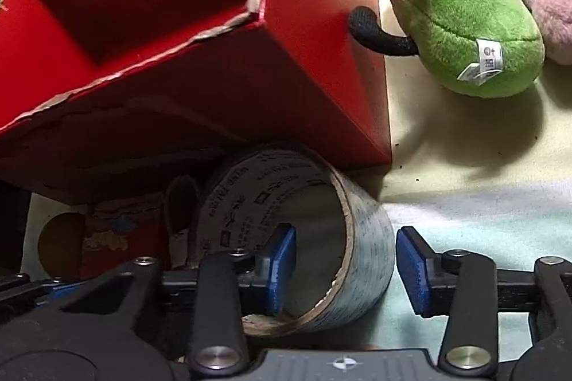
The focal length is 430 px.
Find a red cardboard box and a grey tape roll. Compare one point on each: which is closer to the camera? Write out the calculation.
Red cardboard box: pixel (172, 30), depth: about 33.5 cm
Grey tape roll: pixel (271, 185), depth: about 20.8 cm
Depths: 20.8 < 33.5
Answer: grey tape roll
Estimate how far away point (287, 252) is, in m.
0.114
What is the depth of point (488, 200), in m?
0.192
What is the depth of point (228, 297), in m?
0.075
